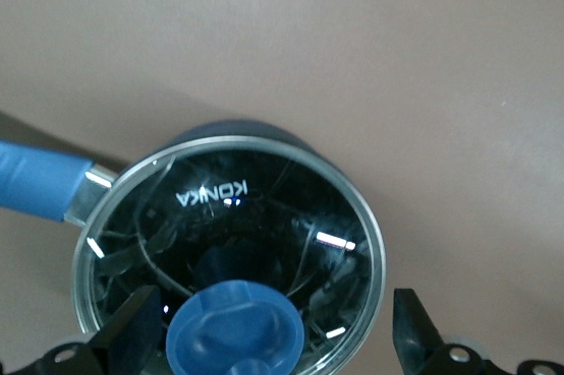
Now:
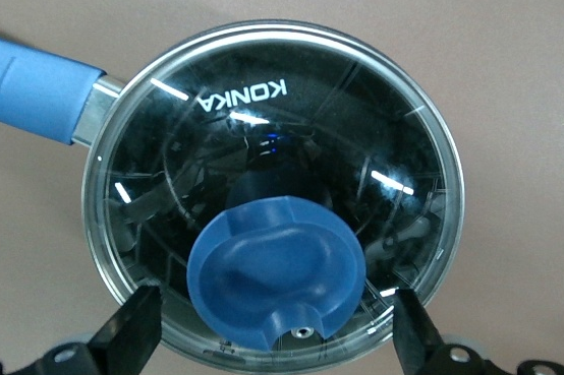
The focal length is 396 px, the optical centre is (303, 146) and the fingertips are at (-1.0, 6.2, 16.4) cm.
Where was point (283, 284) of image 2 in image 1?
[240, 344]
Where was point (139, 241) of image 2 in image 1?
[109, 293]
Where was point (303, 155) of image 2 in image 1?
[259, 232]
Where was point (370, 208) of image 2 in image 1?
[312, 265]
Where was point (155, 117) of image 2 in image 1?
[138, 203]
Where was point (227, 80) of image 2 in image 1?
[200, 180]
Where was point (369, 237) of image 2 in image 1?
[313, 288]
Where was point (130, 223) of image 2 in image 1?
[102, 276]
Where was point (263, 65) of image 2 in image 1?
[229, 168]
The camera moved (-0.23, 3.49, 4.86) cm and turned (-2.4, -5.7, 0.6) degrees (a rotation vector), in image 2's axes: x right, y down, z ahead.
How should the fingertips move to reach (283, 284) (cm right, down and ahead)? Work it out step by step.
Match in image 1: (240, 344)
Lens distortion: small
With the camera's turn undone = (240, 344) rotated by (2.4, 5.7, -0.6) degrees = (283, 322)
Disparity in y = 322 - 284 = 38 px
Pixels from centre = 322 - 146 = 176 px
Depth = (focal length * move down - pixels from centre * move ahead) / disparity = (396 * 3.49 - 176 * 4.86) / 38 = (1382.04 - 855.36) / 38 = 526.68 / 38 = 13.9 cm
Right of the camera = (x - centre x) * depth / focal length = (283 - 303) * 13.9 / 396 = -0.7 cm
Down from the camera = (y - centre y) * depth / focal length = (284 - 146) * 13.9 / 396 = 4.8 cm
Offset = (right, down, depth) - fingertips = (-0.7, 4.8, 13.9) - (-1.0, 6.2, 16.4) = (0.3, -1.4, -2.5) cm
Is that point where the fingertips would close? maybe
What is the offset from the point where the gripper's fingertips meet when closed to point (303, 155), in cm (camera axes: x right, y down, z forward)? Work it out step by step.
Match in image 1: (259, 232)
Lens distortion: small
With the camera's turn undone = (259, 232) rotated by (2.4, 5.7, -0.6) degrees = (300, 215)
Disparity in y = 215 - 155 = 60 px
Pixels from centre = 215 - 146 = 69 px
Depth = (focal length * move down - pixels from centre * move ahead) / disparity = (396 * 3.49 - 69 * 4.86) / 60 = (1382.04 - 335.34) / 60 = 1046.7 / 60 = 17.4 cm
Right of the camera = (x - centre x) * depth / focal length = (303 - 303) * 17.4 / 396 = 0.0 cm
Down from the camera = (y - centre y) * depth / focal length = (155 - 146) * 17.4 / 396 = 0.4 cm
Offset = (right, down, depth) - fingertips = (0.0, 0.4, 17.4) - (-1.0, 6.2, 16.4) = (1.0, -5.8, 1.0) cm
Is that point where the fingertips would close? no
